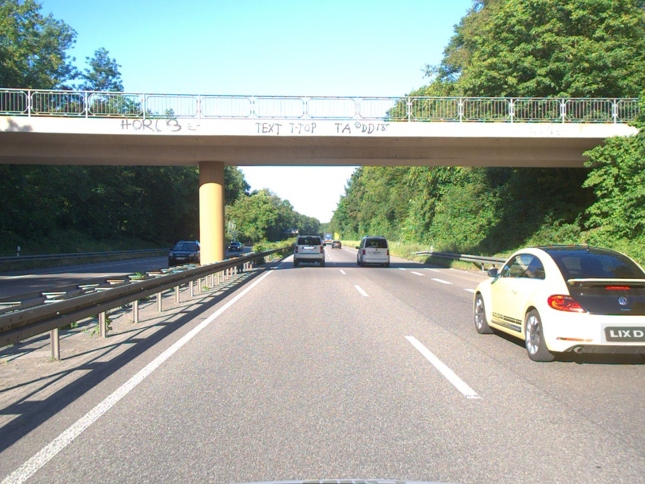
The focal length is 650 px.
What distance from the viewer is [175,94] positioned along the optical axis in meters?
25.3

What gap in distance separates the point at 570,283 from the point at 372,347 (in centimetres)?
287

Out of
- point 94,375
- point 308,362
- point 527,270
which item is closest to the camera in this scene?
point 94,375

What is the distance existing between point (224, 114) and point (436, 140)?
8.79 metres

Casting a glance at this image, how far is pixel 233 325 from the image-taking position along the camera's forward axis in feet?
37.9

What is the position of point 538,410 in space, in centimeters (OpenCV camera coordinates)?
(200, 148, 603)

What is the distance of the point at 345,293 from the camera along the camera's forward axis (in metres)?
18.7

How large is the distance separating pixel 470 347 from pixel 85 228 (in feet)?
188

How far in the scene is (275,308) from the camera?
47.9 ft

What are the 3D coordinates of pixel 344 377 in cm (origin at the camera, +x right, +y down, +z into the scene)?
(25, 146, 737)

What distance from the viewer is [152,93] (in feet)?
82.6

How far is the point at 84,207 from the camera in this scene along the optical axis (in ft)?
195

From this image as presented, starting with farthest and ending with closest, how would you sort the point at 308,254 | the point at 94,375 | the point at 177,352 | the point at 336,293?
1. the point at 308,254
2. the point at 336,293
3. the point at 177,352
4. the point at 94,375

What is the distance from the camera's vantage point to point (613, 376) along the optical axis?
7568 mm

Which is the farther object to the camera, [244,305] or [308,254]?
[308,254]

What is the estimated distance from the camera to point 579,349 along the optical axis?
7322mm

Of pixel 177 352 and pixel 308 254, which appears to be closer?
pixel 177 352

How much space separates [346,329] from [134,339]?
3534 mm

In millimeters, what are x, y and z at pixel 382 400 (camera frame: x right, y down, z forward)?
(585, 1468, 6344)

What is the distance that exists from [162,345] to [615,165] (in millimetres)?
21461

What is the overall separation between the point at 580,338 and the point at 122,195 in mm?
71427

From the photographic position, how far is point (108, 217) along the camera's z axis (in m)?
64.5

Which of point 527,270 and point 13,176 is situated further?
point 13,176
